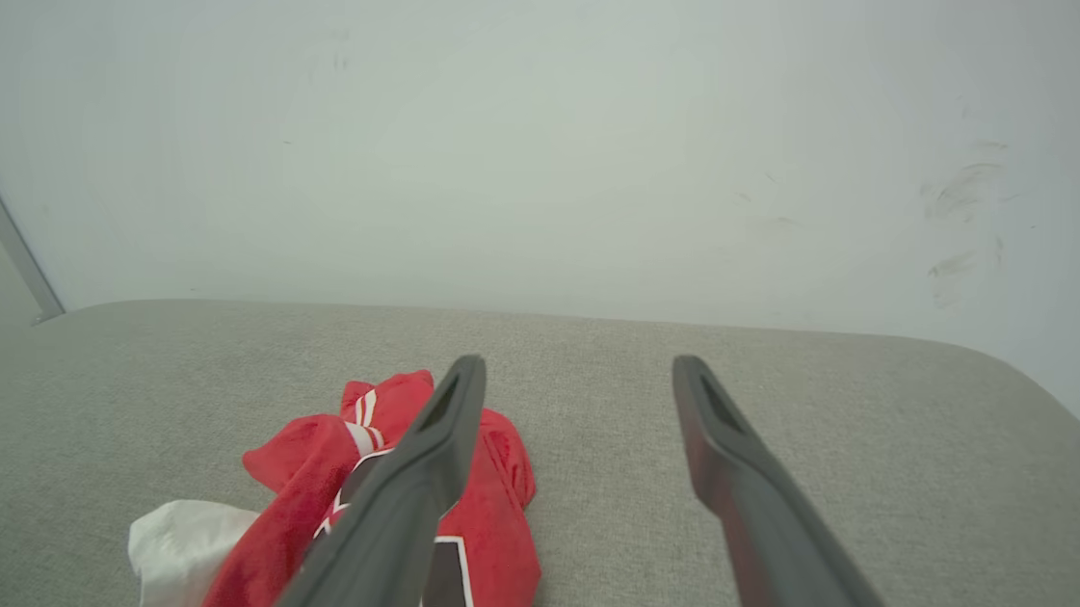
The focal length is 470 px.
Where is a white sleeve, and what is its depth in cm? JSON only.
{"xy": [184, 538], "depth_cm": 18.2}
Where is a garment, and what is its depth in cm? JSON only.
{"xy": [484, 576], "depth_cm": 18.9}
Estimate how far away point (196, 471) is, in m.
0.300
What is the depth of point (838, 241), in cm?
57.8
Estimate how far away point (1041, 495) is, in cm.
28.1
